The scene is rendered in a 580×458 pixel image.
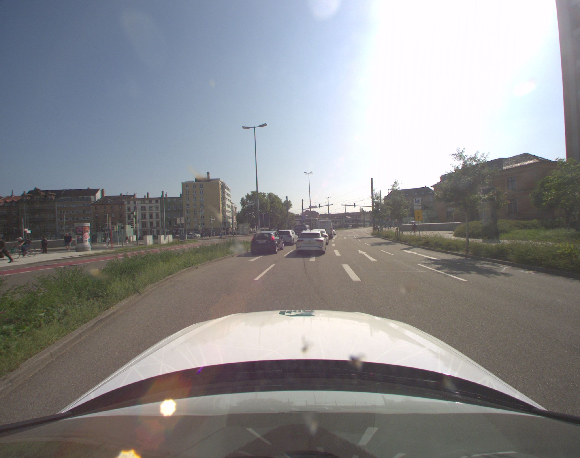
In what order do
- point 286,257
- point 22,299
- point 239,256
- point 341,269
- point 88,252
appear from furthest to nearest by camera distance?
point 88,252
point 239,256
point 286,257
point 341,269
point 22,299

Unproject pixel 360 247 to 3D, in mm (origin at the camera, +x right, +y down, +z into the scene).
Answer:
(5117, 1497, 16785)

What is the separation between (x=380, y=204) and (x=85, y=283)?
3463cm

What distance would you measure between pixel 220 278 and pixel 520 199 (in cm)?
5539

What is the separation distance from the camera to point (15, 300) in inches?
176

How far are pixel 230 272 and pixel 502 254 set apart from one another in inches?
432

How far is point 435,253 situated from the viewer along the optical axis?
12.1 metres

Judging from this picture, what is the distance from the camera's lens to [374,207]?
116 ft

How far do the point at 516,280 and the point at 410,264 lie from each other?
128 inches

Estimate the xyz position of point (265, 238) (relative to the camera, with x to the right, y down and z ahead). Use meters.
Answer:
(-1.72, 0.67, 13.29)

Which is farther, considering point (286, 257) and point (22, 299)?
point (286, 257)

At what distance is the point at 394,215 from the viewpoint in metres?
23.4

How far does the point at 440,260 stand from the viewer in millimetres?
9466

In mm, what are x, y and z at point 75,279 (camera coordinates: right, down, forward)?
(-5548, 1306, 5523)

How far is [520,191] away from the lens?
1569 inches

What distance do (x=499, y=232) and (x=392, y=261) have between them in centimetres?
1441

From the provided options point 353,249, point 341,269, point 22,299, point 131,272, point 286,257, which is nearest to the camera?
point 22,299

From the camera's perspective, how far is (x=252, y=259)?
11.3 m

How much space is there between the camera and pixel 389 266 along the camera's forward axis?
8355mm

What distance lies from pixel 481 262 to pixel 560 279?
305 centimetres

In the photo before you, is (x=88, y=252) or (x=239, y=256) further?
(x=88, y=252)

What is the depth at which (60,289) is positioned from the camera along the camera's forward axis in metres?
4.80

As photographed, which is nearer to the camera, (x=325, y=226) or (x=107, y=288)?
(x=107, y=288)
